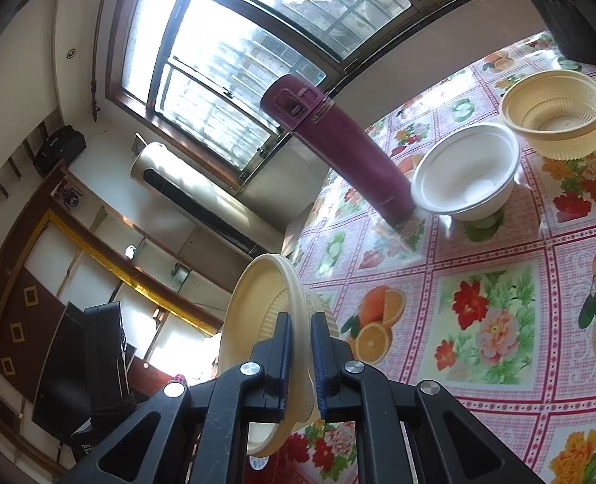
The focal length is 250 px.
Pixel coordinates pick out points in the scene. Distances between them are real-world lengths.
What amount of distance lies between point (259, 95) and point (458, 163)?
1592 mm

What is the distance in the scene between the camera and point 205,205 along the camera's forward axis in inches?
71.68

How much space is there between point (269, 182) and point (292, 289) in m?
1.85

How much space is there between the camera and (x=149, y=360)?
5.298 feet

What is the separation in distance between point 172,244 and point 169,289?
0.39m

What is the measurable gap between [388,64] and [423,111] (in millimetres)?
744

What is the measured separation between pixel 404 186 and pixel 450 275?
0.13 meters

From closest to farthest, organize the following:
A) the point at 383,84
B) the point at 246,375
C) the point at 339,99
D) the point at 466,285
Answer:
the point at 246,375, the point at 466,285, the point at 383,84, the point at 339,99

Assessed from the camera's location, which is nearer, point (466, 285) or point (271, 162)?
point (466, 285)

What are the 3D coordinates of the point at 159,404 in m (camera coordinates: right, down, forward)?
(-0.040, 0.047, 0.052)

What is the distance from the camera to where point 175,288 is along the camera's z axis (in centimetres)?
186.9

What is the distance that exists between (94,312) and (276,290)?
0.439 feet

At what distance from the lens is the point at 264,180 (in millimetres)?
1894

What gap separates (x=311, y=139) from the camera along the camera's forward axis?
25.2 centimetres

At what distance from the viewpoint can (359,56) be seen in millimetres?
991

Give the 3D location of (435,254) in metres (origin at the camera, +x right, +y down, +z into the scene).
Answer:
(0.136, 0.011, 0.219)

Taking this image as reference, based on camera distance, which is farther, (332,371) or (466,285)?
(466,285)

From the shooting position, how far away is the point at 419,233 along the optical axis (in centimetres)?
25.7

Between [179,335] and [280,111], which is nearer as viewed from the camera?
[280,111]

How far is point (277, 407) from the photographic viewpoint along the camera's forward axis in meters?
0.06

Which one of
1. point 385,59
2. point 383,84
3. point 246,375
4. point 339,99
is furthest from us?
point 339,99

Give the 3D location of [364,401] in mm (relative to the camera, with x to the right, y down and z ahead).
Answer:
(19, 45, 59)

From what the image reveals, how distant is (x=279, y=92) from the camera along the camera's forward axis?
0.713ft
